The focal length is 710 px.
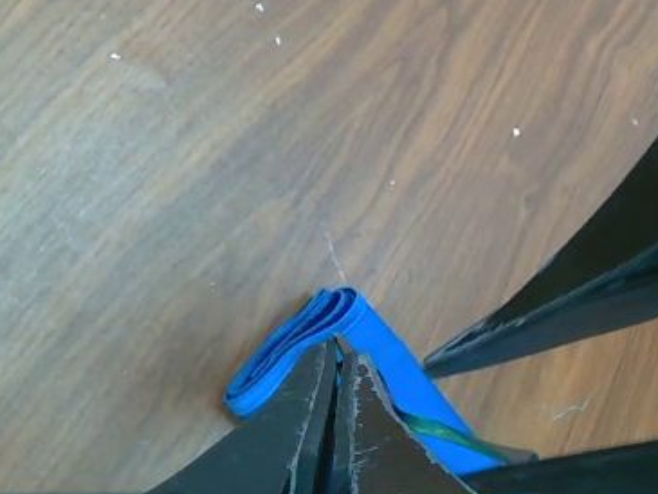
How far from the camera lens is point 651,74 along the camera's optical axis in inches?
20.53

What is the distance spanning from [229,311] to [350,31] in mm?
174

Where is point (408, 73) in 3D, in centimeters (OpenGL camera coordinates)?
(4.7, 10.2, -41.1)

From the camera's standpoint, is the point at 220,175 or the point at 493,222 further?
the point at 493,222

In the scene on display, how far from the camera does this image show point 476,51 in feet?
1.441

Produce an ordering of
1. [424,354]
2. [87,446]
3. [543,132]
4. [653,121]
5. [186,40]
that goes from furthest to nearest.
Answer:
1. [653,121]
2. [543,132]
3. [424,354]
4. [186,40]
5. [87,446]

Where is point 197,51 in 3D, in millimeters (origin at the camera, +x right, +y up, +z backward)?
(-65, 97, -352)

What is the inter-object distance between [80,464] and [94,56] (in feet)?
0.590

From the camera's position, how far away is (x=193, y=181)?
1.116ft

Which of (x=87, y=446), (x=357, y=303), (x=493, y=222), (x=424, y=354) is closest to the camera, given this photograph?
(x=87, y=446)

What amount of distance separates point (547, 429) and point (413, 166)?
177 millimetres

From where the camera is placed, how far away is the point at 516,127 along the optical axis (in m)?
0.444

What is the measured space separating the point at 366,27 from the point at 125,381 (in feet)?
0.765

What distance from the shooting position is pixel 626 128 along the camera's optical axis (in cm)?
49.6

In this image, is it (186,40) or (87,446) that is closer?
(87,446)

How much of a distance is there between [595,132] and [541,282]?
0.351 m

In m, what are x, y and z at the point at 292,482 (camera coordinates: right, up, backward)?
(-0.004, -0.026, -0.078)

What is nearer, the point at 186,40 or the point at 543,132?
the point at 186,40

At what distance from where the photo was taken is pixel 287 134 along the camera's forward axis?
36.7 centimetres

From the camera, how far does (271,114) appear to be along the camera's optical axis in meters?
0.365

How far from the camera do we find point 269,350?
33.2 centimetres

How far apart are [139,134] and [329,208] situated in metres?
0.101

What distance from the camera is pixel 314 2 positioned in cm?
38.9
